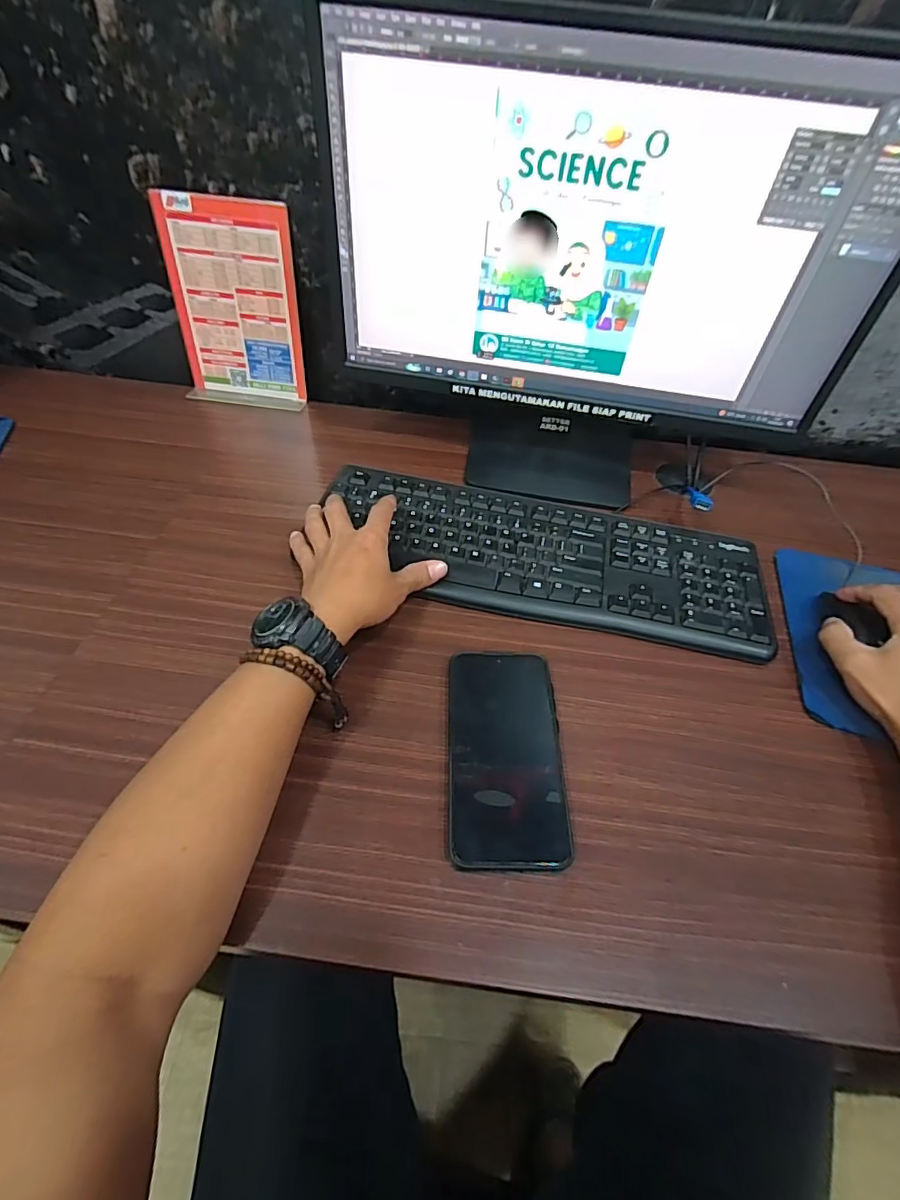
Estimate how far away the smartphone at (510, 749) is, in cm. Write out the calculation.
Opposite edges: (507, 653), (507, 872)
Actual size parallel to the image plane: about 16.0 cm
Size in the image = 872 - 653 = 219 px
Focal length: about 520 px
Depth = focal length * actual size / size in the image = 520 * 16.0 / 219 = 38.0 cm
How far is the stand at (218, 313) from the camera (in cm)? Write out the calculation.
Opposite edges: (216, 195), (240, 404)
Actual size parallel to the image plane: about 25.3 cm
Size in the image = sqrt((240 - 216)^2 + (404 - 195)^2) = 210 px
Depth = focal length * actual size / size in the image = 520 * 25.3 / 210 = 62.6 cm
